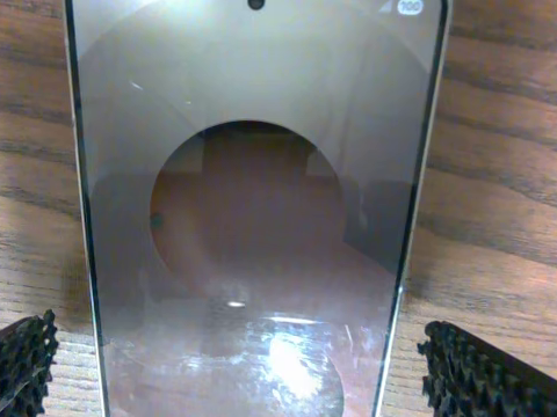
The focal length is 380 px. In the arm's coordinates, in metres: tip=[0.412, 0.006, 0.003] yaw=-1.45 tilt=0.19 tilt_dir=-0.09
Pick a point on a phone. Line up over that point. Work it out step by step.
Phone: at (245, 209)
Spot straight below the gripper: (243, 327)
Error right in the image ≈ 0.000 m
Error up in the image ≈ 0.033 m
Image right, in the arm's axes = (cos(yaw), sin(yaw)) = (cos(-1.45), sin(-1.45)) = (0.121, -0.993)
Image up, in the arm's axes = (-sin(yaw), cos(yaw)) = (0.993, 0.121)
Move = error right * image right + error up * image up = 0.000 * (0.121, -0.993) + 0.033 * (0.993, 0.121) = (0.033, 0.004) m
New position = tip + move = (0.412, 0.006) + (0.033, 0.004) = (0.445, 0.010) m
Distance to move = sqrt(0.033^2 + 0.004^2) = 0.033 m
Lined up already (within 0.02 m)? 0.033 >= 0.02, so no
